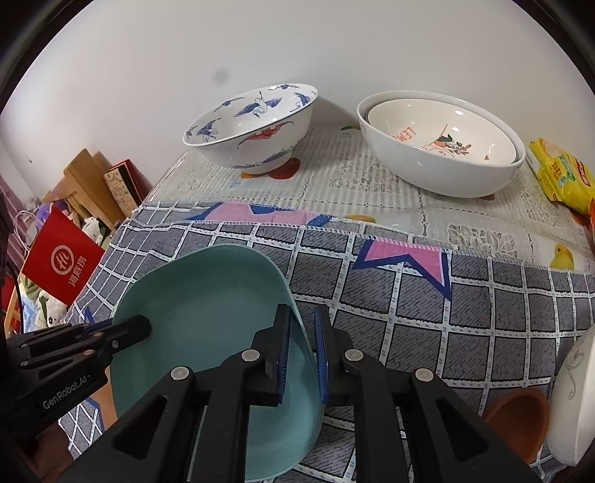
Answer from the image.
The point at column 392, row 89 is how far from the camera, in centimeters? About 25.1 centimeters from the camera.
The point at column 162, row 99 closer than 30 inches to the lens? Yes
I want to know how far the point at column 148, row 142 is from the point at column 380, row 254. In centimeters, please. My estimate is 59.5 centimeters.
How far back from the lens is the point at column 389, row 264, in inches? About 6.6 inches from the camera.
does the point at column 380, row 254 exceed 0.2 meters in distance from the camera No
